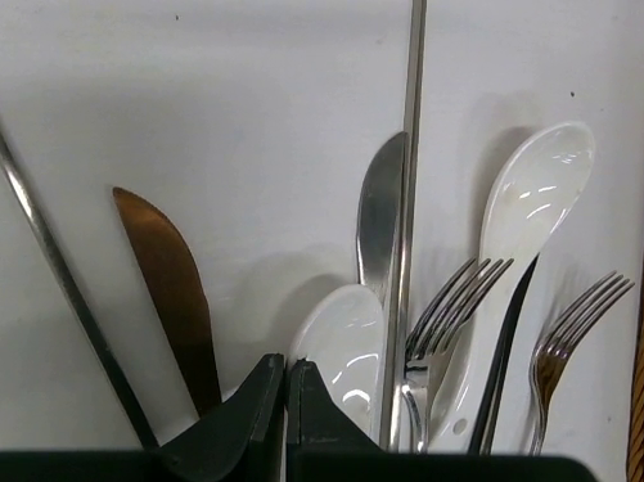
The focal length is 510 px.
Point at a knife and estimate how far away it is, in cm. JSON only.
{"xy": [165, 257], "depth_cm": 13.4}
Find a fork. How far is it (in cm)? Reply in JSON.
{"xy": [553, 352], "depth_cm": 23.4}
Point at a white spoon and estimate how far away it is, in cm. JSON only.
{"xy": [539, 185], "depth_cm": 19.0}
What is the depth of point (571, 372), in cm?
24.8
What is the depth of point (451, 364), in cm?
19.9
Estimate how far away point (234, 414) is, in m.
0.098
